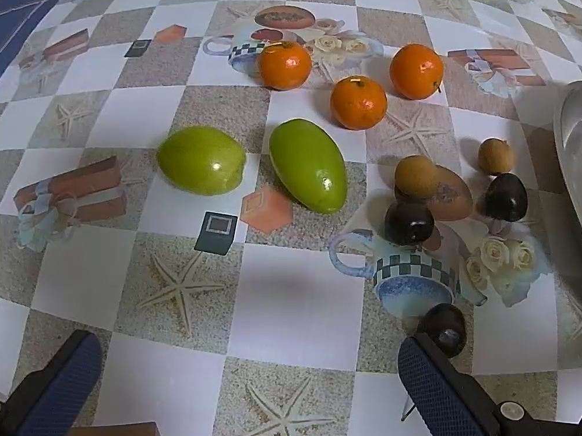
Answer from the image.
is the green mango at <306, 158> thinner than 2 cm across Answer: no
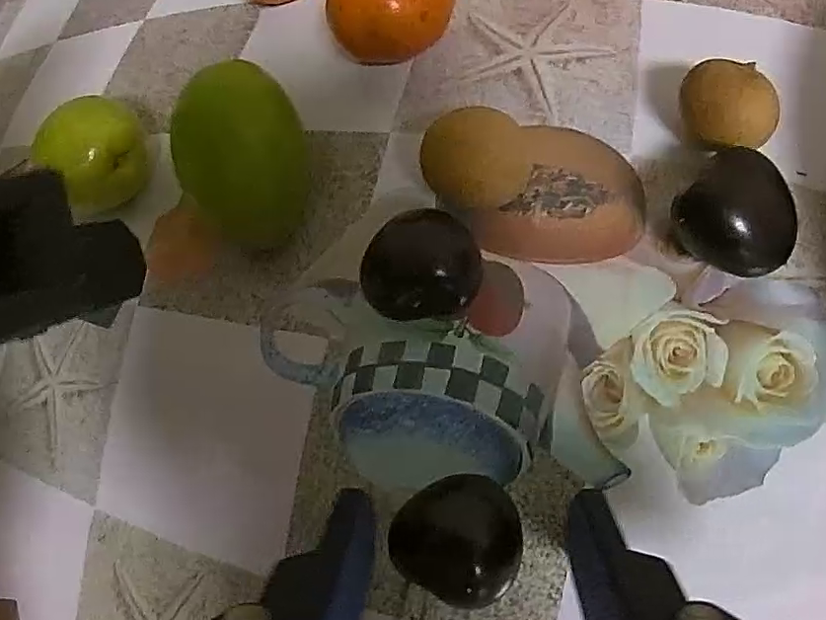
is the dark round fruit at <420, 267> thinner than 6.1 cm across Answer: yes
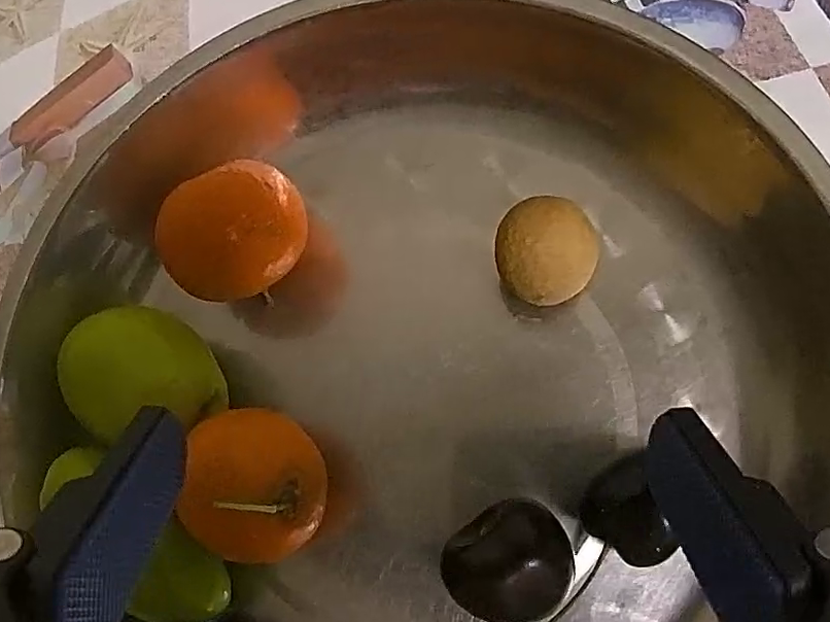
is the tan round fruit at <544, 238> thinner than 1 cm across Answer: no
